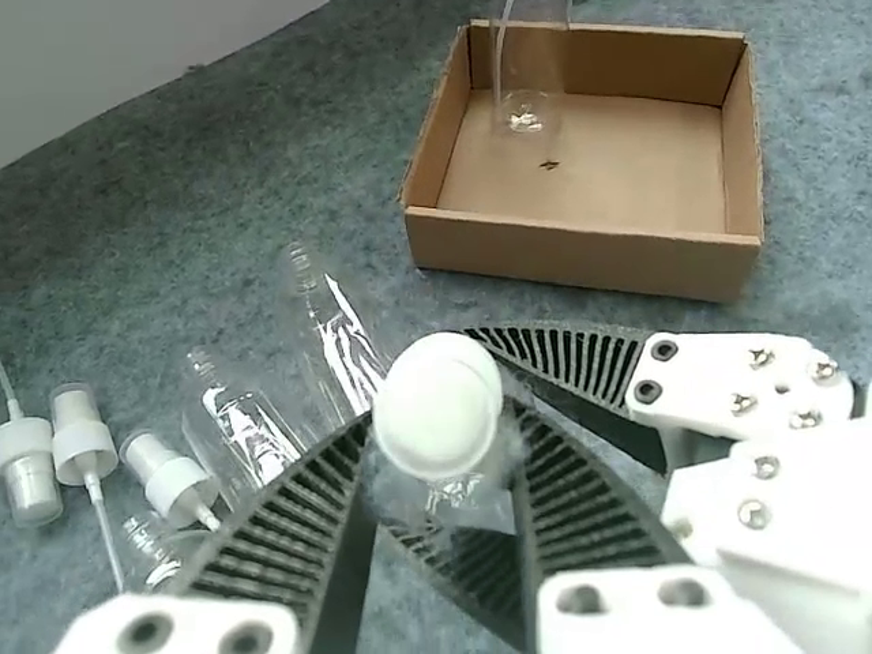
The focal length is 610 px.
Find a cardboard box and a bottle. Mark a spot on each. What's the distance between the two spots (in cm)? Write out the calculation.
Cardboard box: pixel (649, 207), depth ≈ 31.6 cm
Bottle: pixel (235, 428), depth ≈ 27.1 cm
Gap across the image ≈ 22.4 cm
Depth gap = 31.6 - 27.1 = 4.5 cm
Total distance = sqrt(gap across the image^2 + depth gap^2) = sqrt(22.4^2 + 4.5^2) = 22.8 cm
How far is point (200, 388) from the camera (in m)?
0.284
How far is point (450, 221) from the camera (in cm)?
27.2
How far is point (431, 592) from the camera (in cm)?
22.7
